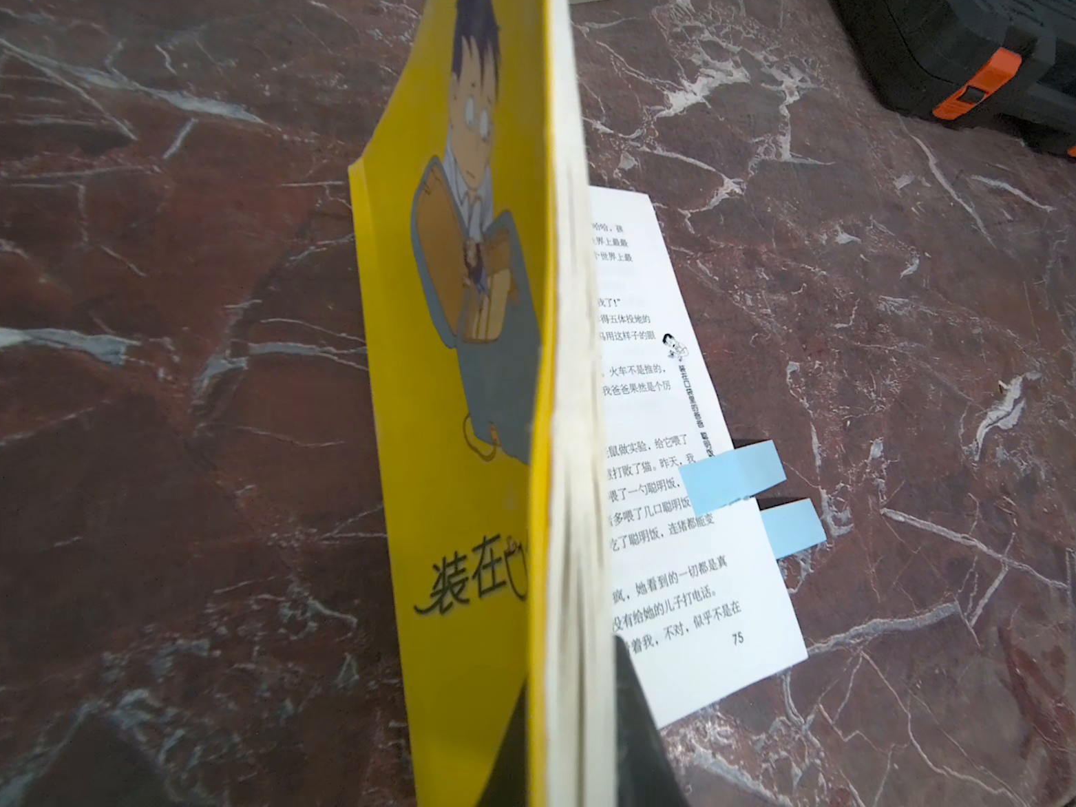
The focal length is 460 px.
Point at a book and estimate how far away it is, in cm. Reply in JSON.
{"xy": [484, 323], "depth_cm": 11.5}
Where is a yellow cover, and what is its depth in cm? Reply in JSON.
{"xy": [452, 180], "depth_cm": 12.6}
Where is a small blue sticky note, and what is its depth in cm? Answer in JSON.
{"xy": [741, 472], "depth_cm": 20.0}
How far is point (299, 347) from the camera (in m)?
0.171
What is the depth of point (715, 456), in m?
0.198
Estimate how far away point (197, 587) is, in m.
0.138
